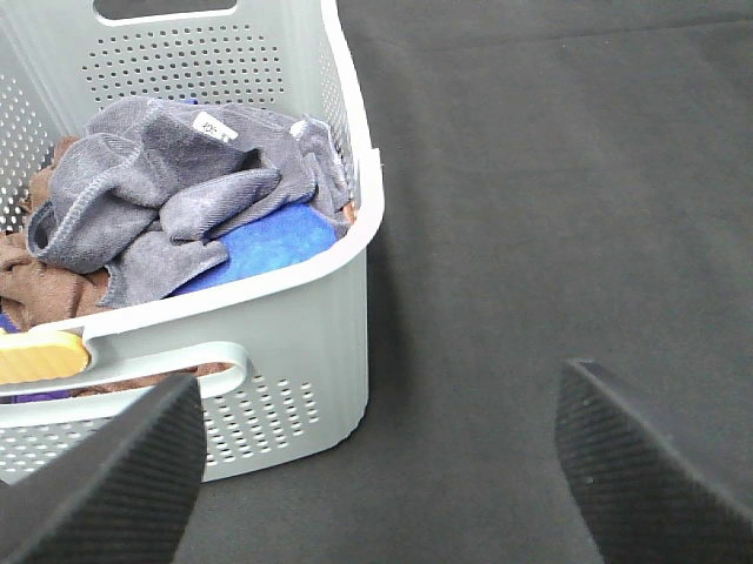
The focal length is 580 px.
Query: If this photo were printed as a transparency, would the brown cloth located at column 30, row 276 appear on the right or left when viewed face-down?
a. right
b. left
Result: a
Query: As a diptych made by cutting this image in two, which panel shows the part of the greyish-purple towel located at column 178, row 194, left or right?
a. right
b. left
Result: b
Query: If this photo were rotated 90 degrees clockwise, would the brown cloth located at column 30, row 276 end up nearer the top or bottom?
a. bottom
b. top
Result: b
